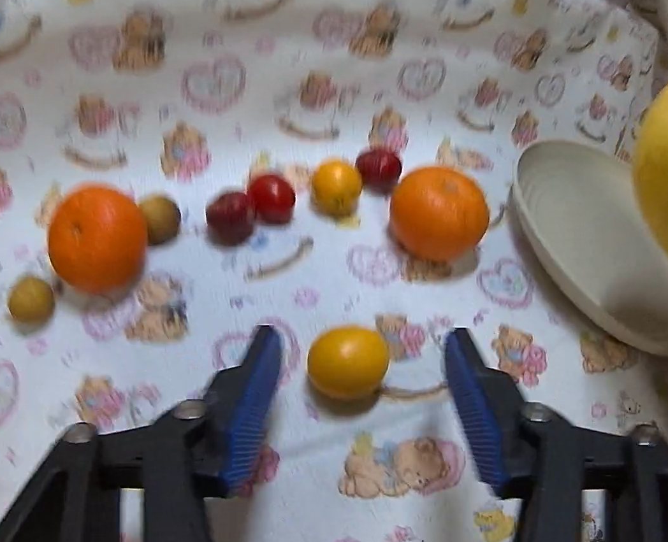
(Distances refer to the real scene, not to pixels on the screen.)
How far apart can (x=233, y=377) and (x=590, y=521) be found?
0.527ft

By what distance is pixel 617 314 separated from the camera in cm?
18.5

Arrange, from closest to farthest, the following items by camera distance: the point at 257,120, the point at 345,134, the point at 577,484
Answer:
the point at 577,484, the point at 257,120, the point at 345,134

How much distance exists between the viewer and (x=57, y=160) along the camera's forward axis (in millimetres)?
181

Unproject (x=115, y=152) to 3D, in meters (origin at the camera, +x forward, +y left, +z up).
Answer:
(0.194, 0.128, 0.065)

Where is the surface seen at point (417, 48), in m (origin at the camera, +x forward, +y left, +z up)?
(0.211, -0.051, 0.138)

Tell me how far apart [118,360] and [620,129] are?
1.430 ft

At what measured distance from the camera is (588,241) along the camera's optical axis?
0.219 metres

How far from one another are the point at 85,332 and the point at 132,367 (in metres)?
0.031

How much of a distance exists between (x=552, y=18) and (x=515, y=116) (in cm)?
9.1

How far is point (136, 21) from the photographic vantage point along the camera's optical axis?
0.145 m

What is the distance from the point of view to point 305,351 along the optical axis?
16.2 cm

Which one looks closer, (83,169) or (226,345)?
(226,345)

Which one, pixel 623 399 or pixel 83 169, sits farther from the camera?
pixel 83 169

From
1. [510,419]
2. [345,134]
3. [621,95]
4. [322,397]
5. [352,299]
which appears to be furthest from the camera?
[621,95]

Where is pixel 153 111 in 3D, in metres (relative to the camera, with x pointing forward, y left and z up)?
(0.188, 0.102, 0.086)

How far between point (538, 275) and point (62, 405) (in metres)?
0.249

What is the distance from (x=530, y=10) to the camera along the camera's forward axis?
0.203 meters

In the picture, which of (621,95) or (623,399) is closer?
(623,399)

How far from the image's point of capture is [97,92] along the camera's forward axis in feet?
0.544

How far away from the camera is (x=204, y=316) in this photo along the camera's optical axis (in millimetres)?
166

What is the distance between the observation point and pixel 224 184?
0.218 meters

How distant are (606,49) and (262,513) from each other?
40.9cm
